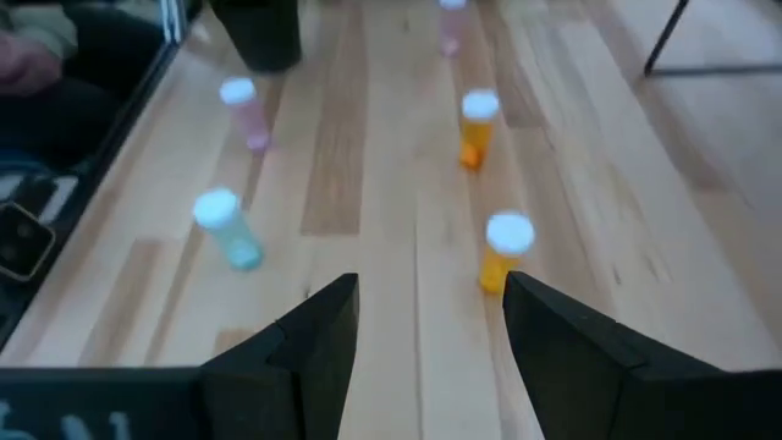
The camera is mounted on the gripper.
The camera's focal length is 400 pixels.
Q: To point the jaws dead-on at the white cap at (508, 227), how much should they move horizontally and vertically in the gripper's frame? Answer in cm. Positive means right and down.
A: [5.3, 2.7]
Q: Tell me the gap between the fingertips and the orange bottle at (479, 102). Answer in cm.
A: 22.0
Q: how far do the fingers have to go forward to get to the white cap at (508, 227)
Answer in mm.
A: 116
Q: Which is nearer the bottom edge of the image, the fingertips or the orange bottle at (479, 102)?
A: the fingertips
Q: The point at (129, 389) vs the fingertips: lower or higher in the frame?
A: lower
